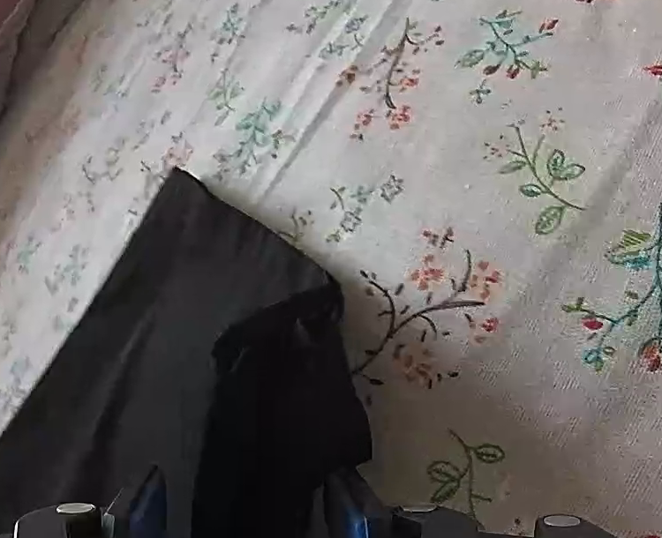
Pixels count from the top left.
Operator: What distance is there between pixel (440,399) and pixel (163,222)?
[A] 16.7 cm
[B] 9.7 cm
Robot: A
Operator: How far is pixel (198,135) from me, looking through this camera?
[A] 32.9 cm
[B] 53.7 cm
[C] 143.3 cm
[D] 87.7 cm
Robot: A
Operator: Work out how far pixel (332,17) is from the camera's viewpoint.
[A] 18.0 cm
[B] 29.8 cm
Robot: B
